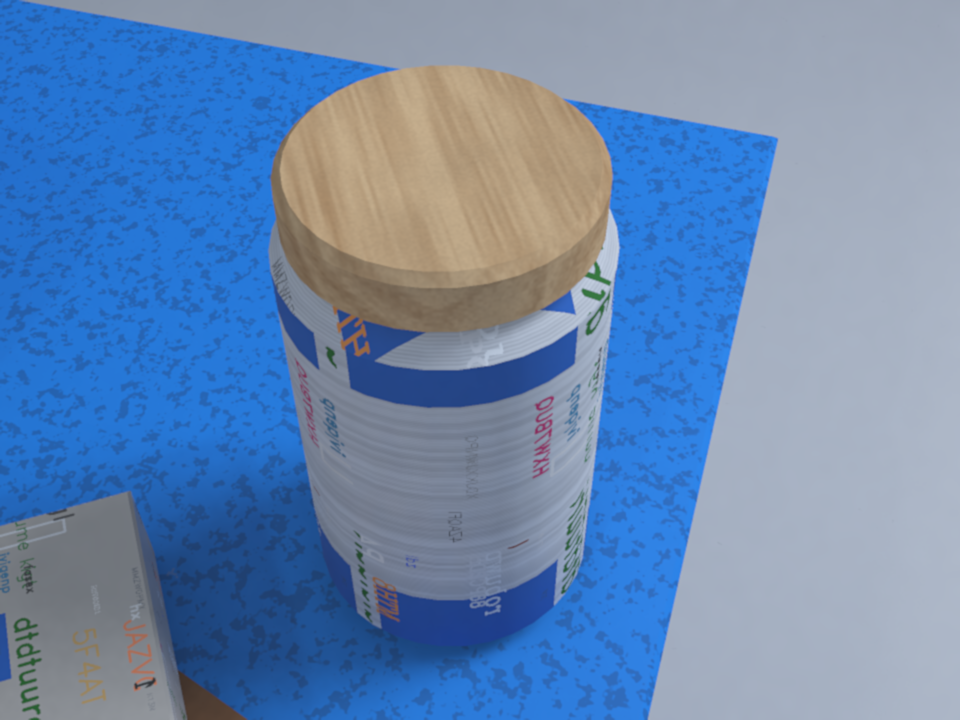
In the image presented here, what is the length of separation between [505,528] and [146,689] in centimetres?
8.5

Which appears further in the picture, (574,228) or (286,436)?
(286,436)

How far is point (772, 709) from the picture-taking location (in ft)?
3.03

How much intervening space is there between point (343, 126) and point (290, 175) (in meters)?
0.02

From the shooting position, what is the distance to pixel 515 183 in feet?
0.71

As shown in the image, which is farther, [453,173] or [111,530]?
[111,530]

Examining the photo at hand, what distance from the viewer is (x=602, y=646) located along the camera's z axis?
298 mm

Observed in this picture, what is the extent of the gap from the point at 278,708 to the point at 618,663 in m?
0.08

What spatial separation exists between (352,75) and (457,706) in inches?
10.26

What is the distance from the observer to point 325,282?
21.2 cm

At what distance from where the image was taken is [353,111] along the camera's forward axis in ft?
0.76

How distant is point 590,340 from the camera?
0.23m

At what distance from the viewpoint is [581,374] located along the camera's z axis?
23.5 cm

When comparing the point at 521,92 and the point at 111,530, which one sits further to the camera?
the point at 111,530

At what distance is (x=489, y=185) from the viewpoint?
21.7 cm

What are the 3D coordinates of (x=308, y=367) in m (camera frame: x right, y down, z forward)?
(-0.033, 0.001, 0.232)

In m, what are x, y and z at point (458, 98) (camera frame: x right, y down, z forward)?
(-0.004, -0.051, 0.235)
